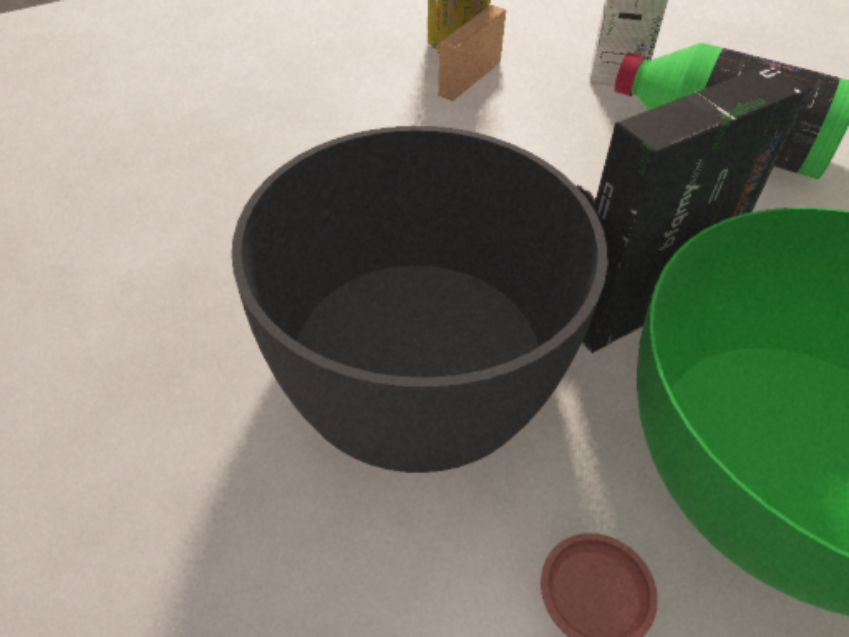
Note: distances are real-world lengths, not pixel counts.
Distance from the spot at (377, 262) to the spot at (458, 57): 0.210 m
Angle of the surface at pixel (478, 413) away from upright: 4 degrees
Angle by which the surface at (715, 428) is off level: 0 degrees
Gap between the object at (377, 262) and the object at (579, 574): 0.053 m
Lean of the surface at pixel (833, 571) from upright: 3 degrees
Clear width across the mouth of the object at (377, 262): 0.164 m
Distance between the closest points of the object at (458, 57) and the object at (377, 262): 0.181 m
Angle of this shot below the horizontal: 49 degrees
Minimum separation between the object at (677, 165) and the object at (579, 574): 0.113 m
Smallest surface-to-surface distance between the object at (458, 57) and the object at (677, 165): 0.230 m
